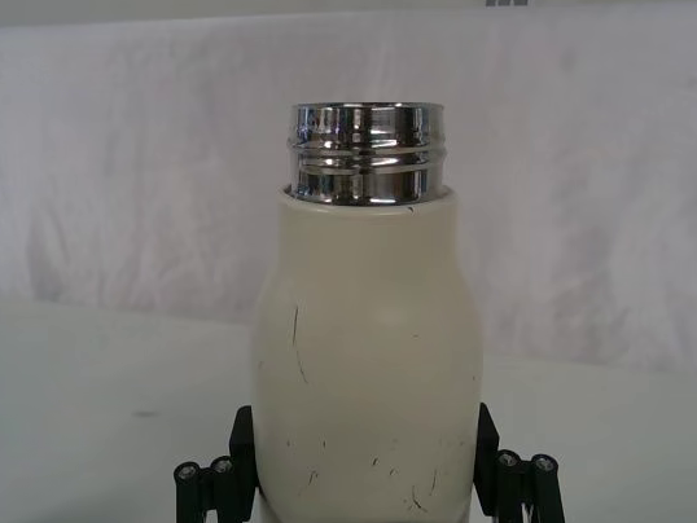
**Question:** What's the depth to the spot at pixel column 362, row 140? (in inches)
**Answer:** 4.8in

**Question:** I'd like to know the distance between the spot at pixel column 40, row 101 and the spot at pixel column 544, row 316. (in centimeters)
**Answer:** 60.3cm

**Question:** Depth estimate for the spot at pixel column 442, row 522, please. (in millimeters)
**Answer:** 143mm

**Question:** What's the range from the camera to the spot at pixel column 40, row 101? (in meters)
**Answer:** 0.577m

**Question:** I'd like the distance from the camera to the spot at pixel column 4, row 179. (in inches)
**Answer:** 24.4in

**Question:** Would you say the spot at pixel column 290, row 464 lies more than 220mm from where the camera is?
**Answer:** no

